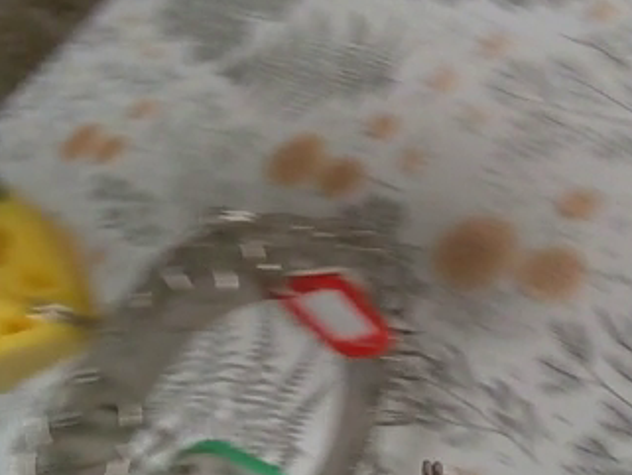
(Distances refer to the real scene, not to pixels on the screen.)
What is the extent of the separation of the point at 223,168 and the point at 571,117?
0.22m

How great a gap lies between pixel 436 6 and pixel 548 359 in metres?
0.27

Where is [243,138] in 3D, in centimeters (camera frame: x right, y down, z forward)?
(-4.5, -6.2, 50.3)

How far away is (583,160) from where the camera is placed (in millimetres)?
355

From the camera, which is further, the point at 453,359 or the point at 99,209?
the point at 99,209

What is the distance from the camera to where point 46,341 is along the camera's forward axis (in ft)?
0.64

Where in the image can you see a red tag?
(337, 312)

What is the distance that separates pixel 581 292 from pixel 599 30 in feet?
0.54

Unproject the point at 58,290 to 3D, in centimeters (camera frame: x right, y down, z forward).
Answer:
(-6.2, 1.3, 19.8)

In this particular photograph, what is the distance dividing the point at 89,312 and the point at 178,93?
15.61 inches

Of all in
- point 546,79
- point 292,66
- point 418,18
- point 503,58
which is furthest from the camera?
point 292,66

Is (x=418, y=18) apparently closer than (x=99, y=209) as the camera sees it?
Yes

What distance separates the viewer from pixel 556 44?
41.2 cm

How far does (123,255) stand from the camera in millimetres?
492

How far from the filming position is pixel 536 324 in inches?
12.44

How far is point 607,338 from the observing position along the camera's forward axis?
0.29 meters

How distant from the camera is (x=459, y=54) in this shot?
0.45 m

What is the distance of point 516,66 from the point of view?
41.7 centimetres
